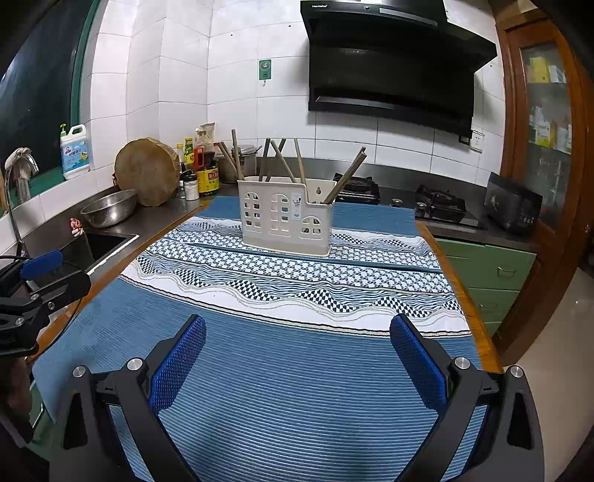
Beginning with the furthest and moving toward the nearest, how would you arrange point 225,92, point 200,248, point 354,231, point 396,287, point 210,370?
point 225,92, point 354,231, point 200,248, point 396,287, point 210,370

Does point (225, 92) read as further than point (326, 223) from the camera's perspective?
Yes

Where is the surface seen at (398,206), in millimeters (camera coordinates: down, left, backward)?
(-180, -402, -826)

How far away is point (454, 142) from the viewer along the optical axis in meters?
0.94

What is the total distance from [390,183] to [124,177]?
1.34 meters

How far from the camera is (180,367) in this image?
3.11 inches

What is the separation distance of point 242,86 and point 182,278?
117.9cm

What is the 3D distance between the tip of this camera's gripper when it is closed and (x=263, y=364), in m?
0.16

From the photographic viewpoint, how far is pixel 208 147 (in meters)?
0.88

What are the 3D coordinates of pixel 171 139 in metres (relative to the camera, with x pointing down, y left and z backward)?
(-0.550, 0.606, -0.892)

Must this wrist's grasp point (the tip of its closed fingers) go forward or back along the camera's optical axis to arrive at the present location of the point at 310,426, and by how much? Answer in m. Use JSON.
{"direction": "forward", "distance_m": 0.054}

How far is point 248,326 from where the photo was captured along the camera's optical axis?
0.30 metres

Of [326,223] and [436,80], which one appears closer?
[326,223]

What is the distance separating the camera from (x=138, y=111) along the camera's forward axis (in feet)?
2.48

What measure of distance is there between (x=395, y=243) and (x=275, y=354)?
1.293 ft

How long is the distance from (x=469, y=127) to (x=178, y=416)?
1.50m

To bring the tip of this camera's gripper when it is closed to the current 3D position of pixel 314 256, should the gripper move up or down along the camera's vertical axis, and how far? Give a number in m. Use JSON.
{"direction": "up", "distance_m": 0.028}

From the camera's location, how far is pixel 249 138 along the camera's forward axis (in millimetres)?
1182

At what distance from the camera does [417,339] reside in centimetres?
8.1

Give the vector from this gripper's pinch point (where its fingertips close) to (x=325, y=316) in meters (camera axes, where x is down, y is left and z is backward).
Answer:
(0.058, -0.042, -0.194)

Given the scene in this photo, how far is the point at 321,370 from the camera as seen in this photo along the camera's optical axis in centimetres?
24.4

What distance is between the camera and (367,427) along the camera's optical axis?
17.7 centimetres

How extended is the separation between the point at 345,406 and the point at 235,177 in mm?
1087

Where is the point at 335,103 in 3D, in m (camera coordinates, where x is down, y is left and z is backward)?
(-0.746, -0.197, -0.958)

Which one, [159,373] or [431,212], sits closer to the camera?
[159,373]

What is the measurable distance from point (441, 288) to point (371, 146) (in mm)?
965

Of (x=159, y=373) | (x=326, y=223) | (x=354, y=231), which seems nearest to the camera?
(x=159, y=373)
